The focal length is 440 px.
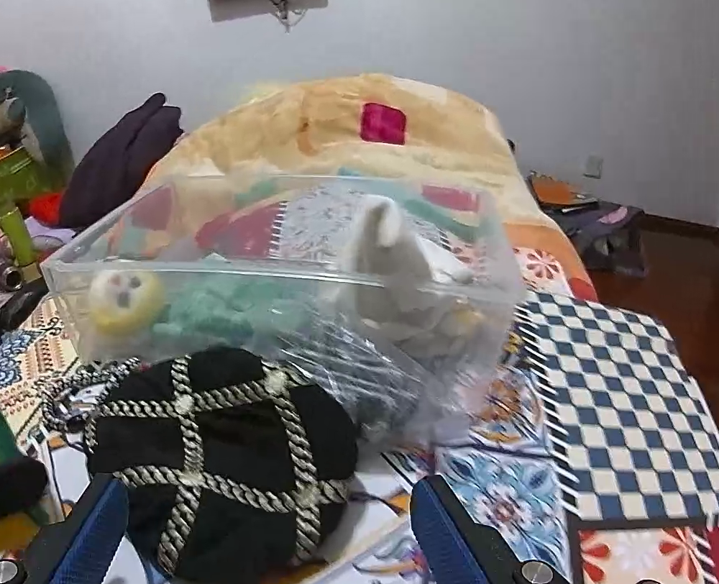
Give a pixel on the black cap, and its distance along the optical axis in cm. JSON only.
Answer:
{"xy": [222, 462], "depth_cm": 16.1}

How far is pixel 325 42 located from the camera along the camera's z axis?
142.1cm

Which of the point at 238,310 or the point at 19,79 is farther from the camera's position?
the point at 19,79

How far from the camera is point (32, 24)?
1.23 metres

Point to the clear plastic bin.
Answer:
[280, 268]

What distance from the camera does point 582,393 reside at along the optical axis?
0.24 meters

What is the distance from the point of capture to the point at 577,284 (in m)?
0.46

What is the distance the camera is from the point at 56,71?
1.37 metres

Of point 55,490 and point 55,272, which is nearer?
point 55,490

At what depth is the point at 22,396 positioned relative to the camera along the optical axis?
0.716 feet

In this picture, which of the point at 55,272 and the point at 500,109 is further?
the point at 500,109

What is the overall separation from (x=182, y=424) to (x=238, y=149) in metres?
0.73

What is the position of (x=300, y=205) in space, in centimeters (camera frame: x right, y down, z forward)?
(-5.7, -8.8, 44.1)

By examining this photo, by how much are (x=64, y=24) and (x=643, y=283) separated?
236.9cm

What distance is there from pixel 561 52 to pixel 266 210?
1529 millimetres

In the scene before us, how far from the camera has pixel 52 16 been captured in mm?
1231

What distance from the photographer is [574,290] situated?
45.0 centimetres

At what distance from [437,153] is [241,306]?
650 millimetres

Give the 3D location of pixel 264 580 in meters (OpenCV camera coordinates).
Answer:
(-0.032, 0.107, 0.139)
